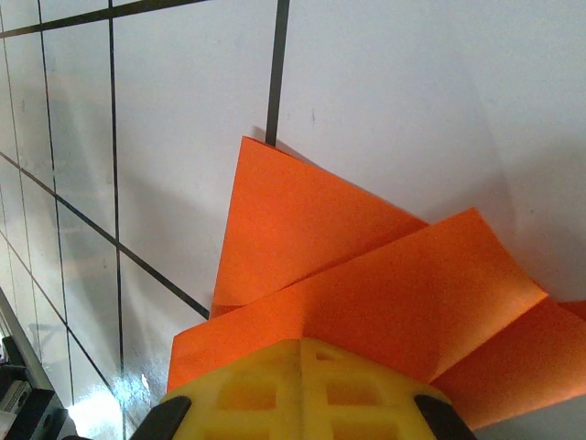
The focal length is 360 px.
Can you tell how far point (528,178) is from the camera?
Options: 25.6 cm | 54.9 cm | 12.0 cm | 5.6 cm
5.6 cm
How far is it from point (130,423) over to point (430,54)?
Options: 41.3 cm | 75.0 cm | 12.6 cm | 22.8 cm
22.8 cm
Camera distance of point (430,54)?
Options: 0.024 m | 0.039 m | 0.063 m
0.063 m
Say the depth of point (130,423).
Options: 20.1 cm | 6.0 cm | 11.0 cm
20.1 cm
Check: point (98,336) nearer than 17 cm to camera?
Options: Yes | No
No
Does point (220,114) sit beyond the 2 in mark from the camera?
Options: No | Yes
Yes
